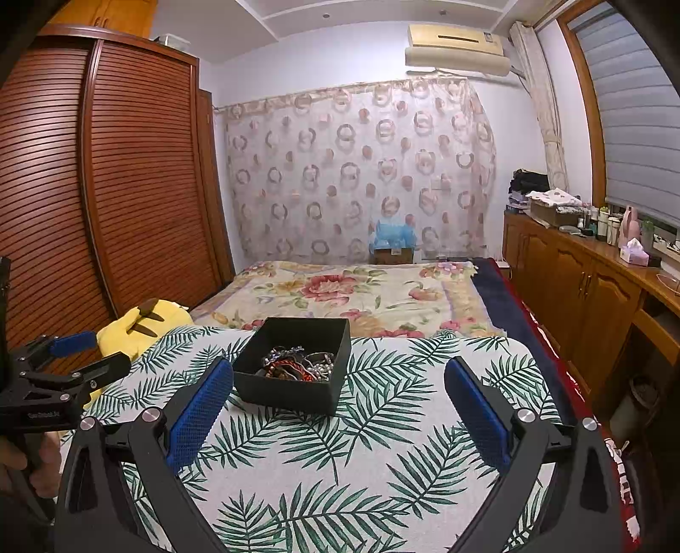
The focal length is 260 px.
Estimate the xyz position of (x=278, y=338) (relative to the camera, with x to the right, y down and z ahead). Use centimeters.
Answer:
(-9.4, 7.9, 39.3)

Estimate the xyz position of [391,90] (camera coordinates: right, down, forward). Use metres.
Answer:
(0.420, -1.571, 1.638)

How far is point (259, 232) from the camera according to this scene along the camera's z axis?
2307 mm

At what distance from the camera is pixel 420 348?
0.365 meters

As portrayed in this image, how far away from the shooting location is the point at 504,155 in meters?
1.650

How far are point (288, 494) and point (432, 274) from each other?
1.280 m

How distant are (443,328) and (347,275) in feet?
2.180

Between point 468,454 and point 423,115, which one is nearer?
point 468,454

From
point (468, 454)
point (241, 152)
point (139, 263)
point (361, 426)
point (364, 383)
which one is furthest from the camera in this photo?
point (241, 152)

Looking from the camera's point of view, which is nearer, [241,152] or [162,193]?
[162,193]

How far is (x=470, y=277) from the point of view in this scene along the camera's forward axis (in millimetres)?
1234

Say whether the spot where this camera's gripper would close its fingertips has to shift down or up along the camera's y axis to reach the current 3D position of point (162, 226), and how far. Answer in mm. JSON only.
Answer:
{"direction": "up", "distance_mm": 317}

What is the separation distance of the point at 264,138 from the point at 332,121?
609 mm

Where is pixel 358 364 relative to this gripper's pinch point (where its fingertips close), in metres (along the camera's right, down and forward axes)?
(0.027, 0.073, 0.228)

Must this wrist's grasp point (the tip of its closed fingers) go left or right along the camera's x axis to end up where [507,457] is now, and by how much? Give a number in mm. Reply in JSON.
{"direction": "right", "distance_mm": 48}

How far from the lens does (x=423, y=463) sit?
0.672ft

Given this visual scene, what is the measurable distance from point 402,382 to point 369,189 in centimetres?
194.2

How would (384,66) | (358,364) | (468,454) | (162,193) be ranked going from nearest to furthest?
(468,454), (358,364), (162,193), (384,66)

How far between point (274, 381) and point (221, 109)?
2609mm

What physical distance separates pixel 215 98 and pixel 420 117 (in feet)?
6.267

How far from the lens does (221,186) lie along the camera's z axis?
2.126 m

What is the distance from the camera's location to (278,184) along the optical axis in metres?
2.103

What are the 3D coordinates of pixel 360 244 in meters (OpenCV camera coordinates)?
(0.185, -0.363, 2.211)

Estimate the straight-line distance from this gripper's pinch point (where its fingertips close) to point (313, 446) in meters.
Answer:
0.177

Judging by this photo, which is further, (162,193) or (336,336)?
(162,193)

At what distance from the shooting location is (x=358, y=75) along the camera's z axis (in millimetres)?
1632

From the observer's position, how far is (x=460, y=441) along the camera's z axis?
0.218 meters
